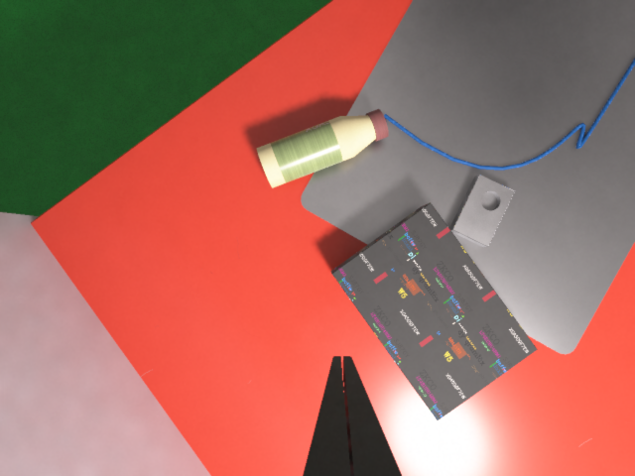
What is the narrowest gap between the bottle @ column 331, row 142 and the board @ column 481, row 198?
10 cm

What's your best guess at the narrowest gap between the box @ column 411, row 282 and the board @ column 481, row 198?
1 cm

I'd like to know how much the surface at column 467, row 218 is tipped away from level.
0°

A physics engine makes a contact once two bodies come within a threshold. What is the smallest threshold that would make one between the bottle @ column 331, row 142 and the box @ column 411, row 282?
8 cm

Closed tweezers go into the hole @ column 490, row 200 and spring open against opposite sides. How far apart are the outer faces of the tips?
2 cm

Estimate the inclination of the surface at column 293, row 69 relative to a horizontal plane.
0°

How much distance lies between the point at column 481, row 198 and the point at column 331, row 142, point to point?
17 cm

